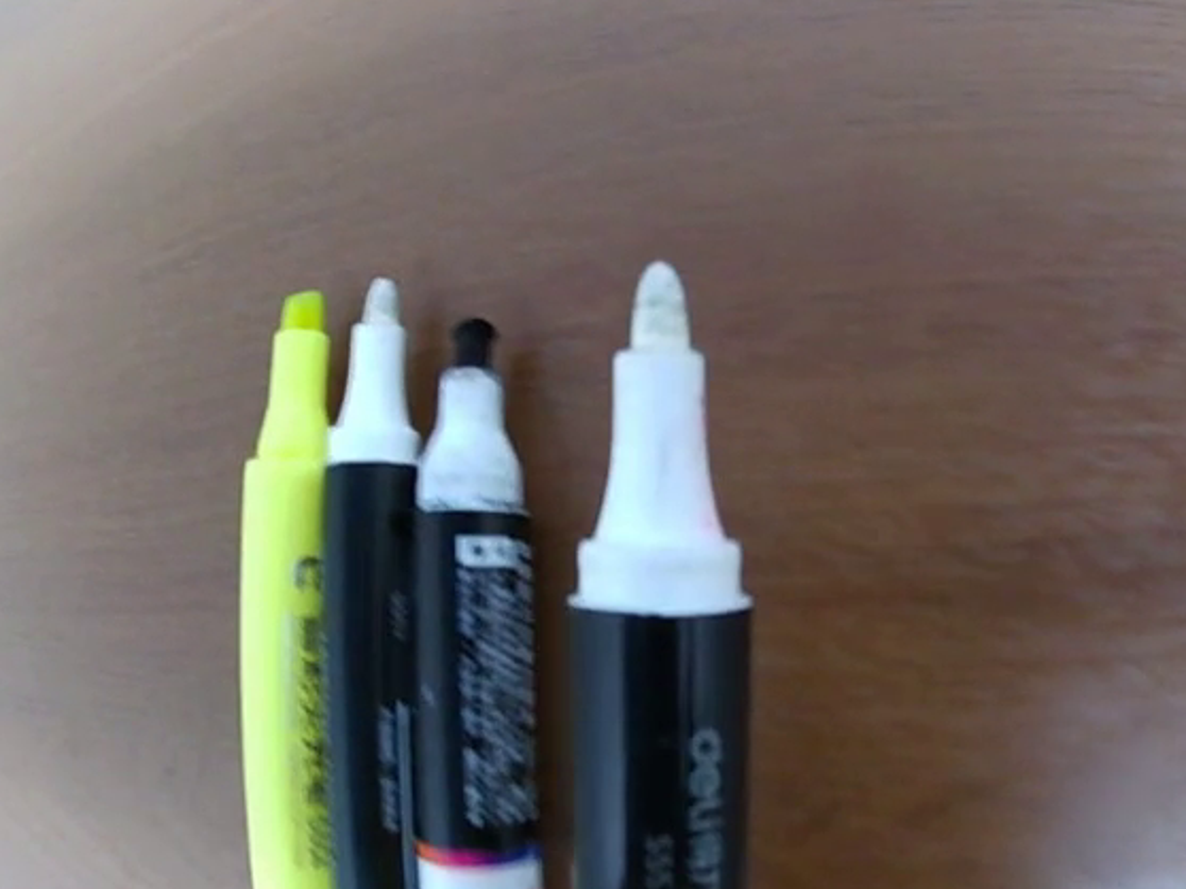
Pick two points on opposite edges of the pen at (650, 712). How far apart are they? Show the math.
True span: about 1.3 cm
Endpoints: (572, 712), (747, 712)
Apparent span = 747 - 572 = 175 px
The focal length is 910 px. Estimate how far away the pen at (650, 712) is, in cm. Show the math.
Depth = focal length * true span / apparent span = 910 * 1.3 / 175 = 6.8 cm
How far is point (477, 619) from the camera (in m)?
0.105
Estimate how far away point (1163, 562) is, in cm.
9.6
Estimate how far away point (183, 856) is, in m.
0.134
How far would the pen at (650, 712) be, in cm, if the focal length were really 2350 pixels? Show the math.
Depth = focal length * true span / apparent span = 2350 * 1.3 / 175 = 17.5 cm
